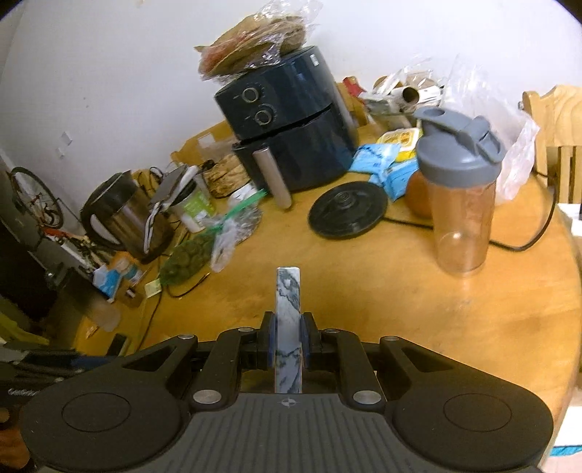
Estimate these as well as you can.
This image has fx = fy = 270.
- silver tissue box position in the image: silver tissue box not found
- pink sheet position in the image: not in view
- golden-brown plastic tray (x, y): no golden-brown plastic tray in this image
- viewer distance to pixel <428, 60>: 50.5 centimetres
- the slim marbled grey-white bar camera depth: 13.6 centimetres
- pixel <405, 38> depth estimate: 55.2 centimetres
